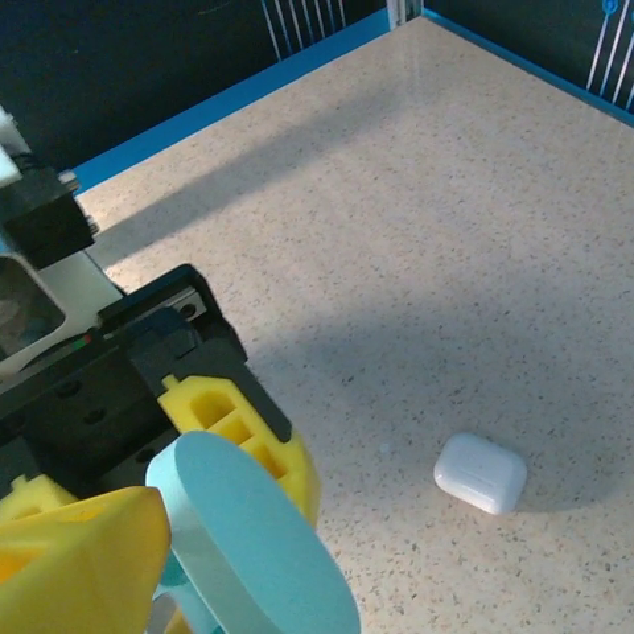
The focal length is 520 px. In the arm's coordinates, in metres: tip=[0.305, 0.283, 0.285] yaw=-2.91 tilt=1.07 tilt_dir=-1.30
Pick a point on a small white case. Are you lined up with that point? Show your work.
Small white case: at (480, 473)
Spot straight below the gripper: (434, 630)
Error right in the picture ≈ 0.034 m
Error up in the picture ≈ 0.089 m
Picture right, in the arm's axes = (cos(yaw), sin(yaw)) = (cos(-2.91), sin(-2.91)) = (-0.973, -0.230)
Picture up, in the arm's axes = (-sin(yaw), cos(yaw)) = (0.230, -0.973)
Move = error right × picture right + error up × picture up = 0.034 × (-0.973, -0.230) + 0.089 × (0.230, -0.973) = (-0.013, -0.094) m
Goal = tip + move = (0.305, 0.283) + (-0.013, -0.094) = (0.292, 0.189) m
Distance to move = √((-0.013)² + (-0.094)²) = 0.095 m
Lined up (within 0.02 m)? 0.095 ≥ 0.02, so no
